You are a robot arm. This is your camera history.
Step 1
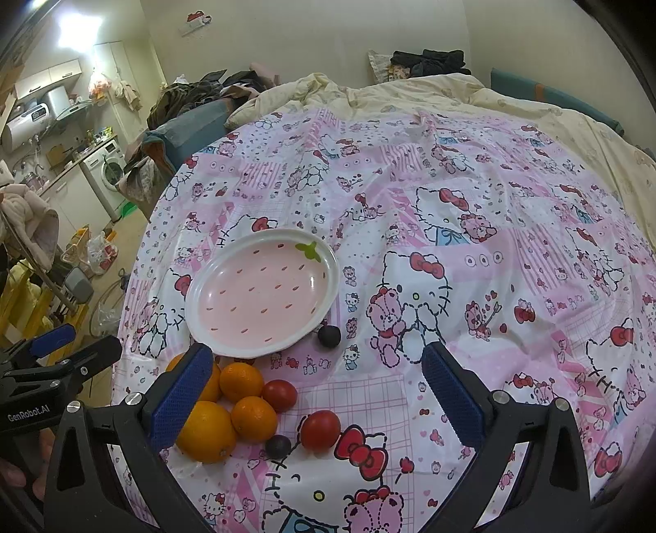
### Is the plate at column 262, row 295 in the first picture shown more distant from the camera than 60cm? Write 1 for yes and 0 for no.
0

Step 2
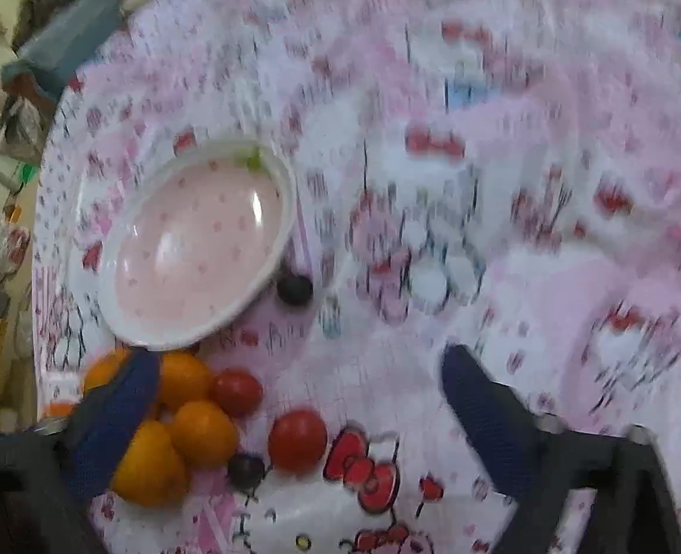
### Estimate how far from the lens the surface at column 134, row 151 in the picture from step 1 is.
76.2cm

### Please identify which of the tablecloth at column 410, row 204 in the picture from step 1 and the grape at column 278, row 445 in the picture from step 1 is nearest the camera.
the grape

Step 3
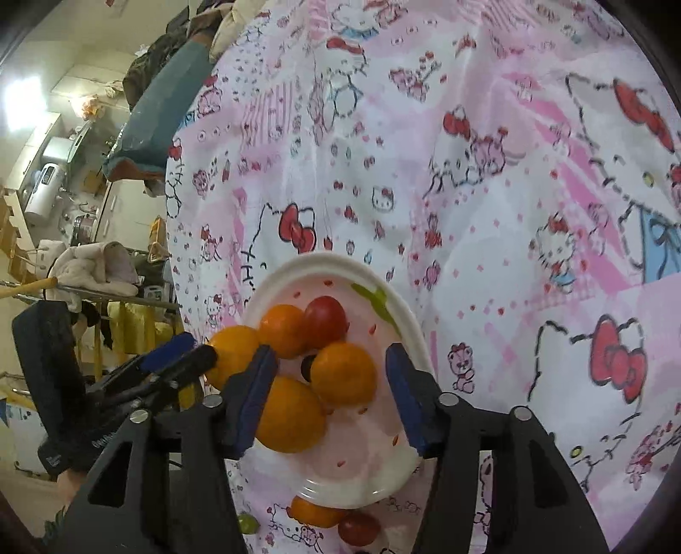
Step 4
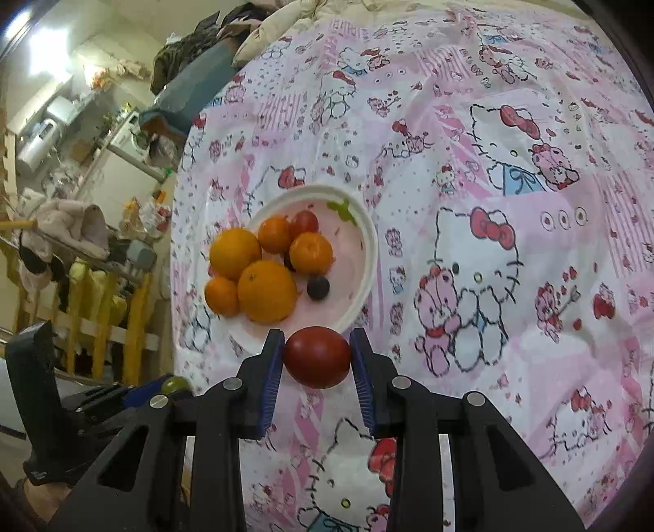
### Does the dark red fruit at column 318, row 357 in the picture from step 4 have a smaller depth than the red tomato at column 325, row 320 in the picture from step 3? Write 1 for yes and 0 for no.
1

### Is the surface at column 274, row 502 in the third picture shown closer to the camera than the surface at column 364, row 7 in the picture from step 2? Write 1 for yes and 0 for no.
1

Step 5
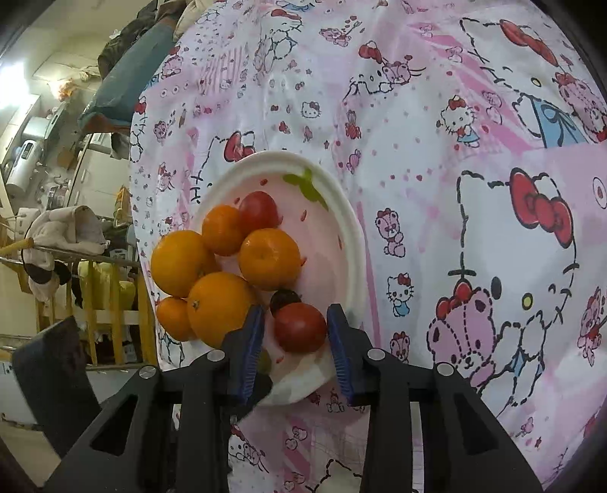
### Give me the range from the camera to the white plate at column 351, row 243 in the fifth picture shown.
12.5cm

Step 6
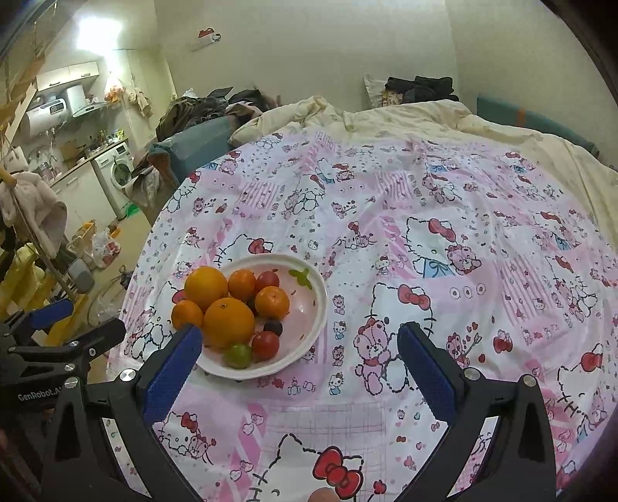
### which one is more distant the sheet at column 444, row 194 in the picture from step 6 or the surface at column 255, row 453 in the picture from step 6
the sheet at column 444, row 194 in the picture from step 6

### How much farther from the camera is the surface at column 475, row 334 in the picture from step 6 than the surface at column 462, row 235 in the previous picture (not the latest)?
12.0cm

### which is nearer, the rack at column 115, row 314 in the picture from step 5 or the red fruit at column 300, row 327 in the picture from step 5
the red fruit

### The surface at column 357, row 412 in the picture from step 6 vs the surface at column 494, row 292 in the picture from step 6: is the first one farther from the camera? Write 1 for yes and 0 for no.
0

